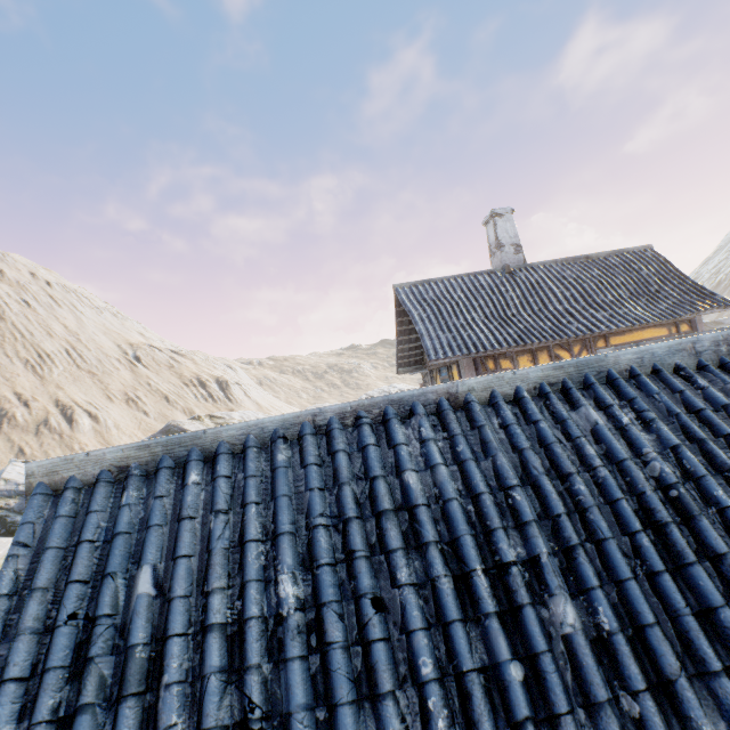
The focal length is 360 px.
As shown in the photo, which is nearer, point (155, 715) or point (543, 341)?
point (155, 715)

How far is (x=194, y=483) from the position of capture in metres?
2.24

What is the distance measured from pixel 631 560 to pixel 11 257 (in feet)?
345

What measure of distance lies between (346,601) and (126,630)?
1.08 meters

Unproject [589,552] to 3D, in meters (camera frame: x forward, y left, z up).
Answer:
(1.96, -1.20, -1.01)

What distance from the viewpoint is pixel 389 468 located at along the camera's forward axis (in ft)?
7.52

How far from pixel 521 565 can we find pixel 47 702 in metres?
2.26

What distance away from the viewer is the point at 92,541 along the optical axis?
2.05m

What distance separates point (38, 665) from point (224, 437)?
4.30 ft

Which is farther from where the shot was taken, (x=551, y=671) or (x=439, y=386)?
(x=439, y=386)

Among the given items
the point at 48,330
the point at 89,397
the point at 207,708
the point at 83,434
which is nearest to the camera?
the point at 207,708

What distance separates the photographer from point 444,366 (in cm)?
1277

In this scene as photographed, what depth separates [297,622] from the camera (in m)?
1.75

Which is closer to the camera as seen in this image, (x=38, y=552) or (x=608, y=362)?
(x=38, y=552)

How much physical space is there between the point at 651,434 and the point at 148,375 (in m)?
70.5

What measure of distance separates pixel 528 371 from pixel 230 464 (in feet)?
7.09

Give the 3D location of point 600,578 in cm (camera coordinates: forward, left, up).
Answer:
(188, -121, -110)

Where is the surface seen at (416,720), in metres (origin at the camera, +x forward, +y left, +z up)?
(1.55, -0.22, -1.51)

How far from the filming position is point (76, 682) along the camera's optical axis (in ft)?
5.41

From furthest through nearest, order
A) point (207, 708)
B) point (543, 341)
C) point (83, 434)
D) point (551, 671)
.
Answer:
1. point (83, 434)
2. point (543, 341)
3. point (551, 671)
4. point (207, 708)

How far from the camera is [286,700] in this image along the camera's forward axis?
156 centimetres

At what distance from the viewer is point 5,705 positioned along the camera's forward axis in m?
1.57

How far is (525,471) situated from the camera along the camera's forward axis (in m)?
2.24
